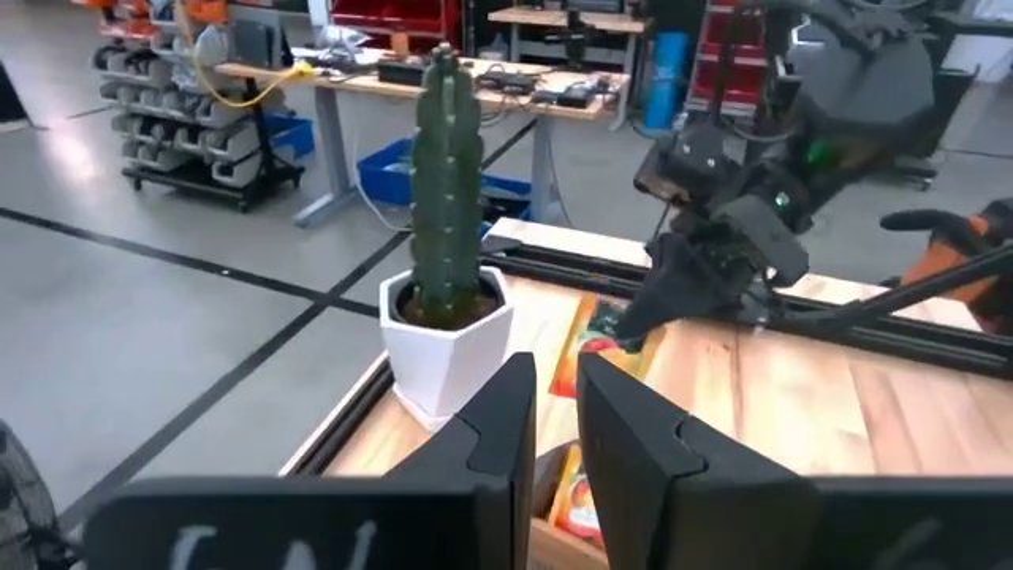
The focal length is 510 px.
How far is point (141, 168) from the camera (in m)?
2.99
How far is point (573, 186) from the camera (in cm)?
325.3
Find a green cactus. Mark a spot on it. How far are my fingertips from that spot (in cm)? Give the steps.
Where the fingertips would meet: pixel (558, 379), depth ~ 11.0 cm
Green cactus: pixel (448, 149), depth ~ 40.6 cm
Ahead = object depth - fingertip depth = 40.6 - 11.0 = 29.6 cm
Right of the fingertips ~ -5.9 cm
Down from the fingertips ~ -13.0 cm
Distance = sqrt(ahead**2 + right**2 + down**2) = sqrt(29.6**2 + (-5.9)**2 + (-13.0)**2) = 32.9 cm
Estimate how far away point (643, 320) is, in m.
0.36
